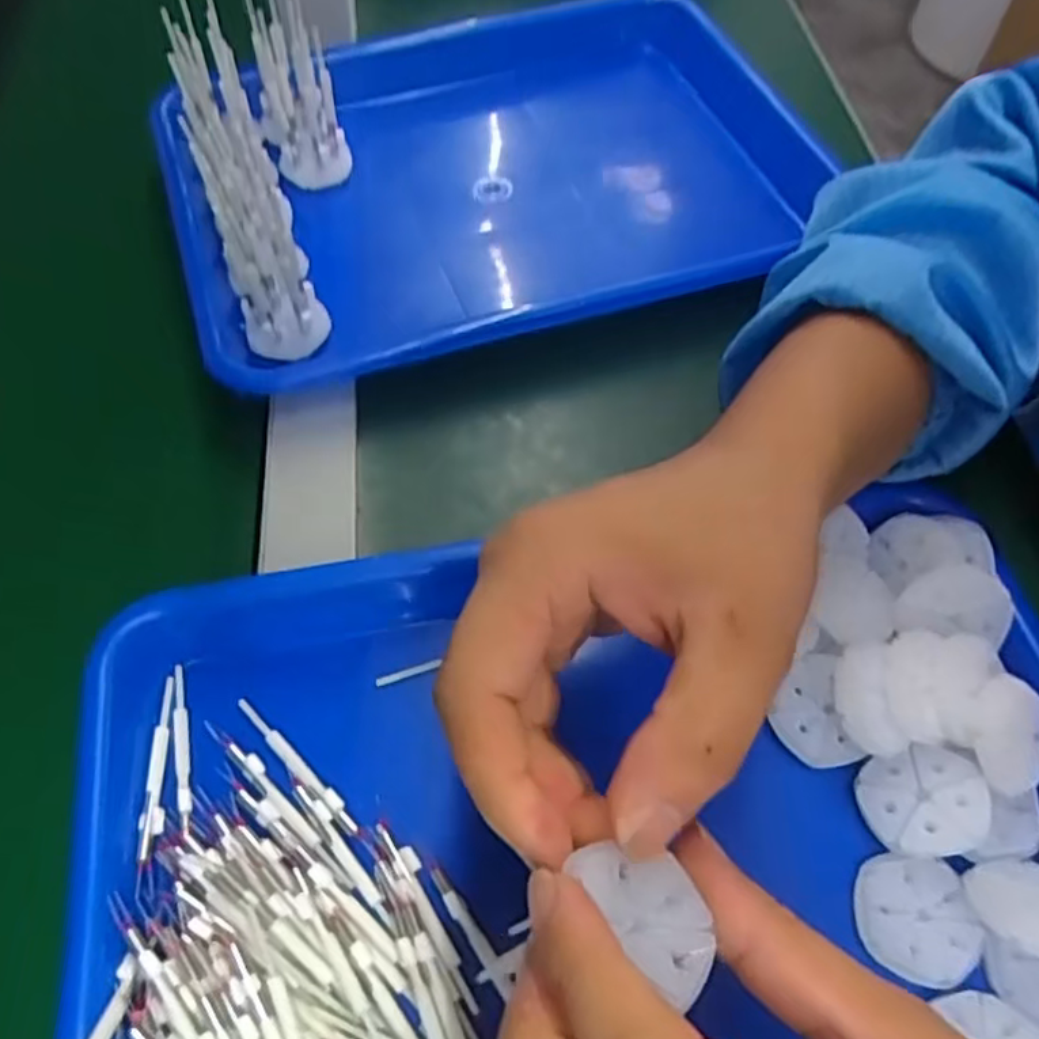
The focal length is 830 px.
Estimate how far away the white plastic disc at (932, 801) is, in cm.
27.1
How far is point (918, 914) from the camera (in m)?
0.258
